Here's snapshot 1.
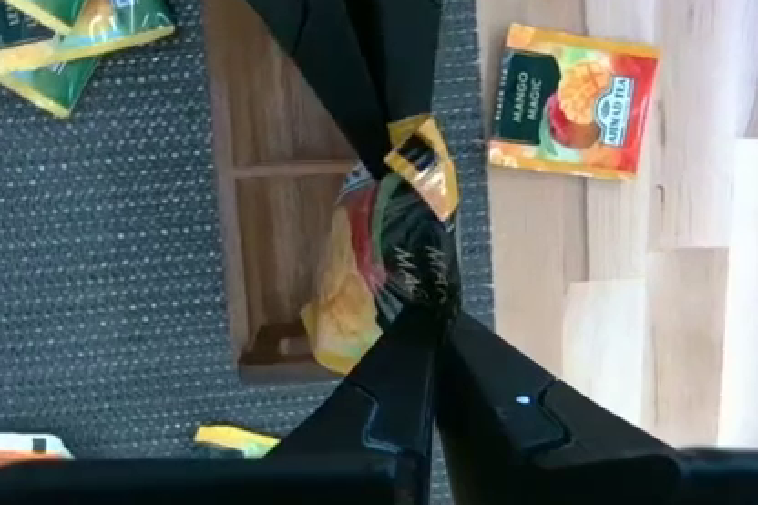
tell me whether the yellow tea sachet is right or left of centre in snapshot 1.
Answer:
Right
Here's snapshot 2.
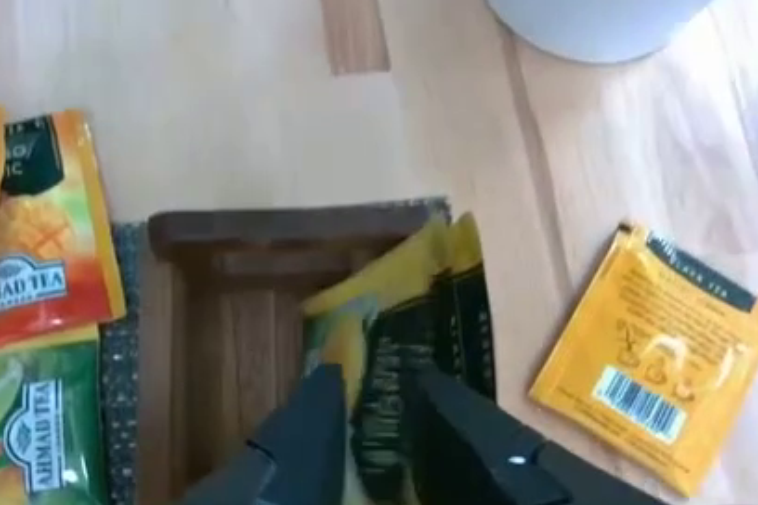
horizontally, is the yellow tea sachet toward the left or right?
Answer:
Right
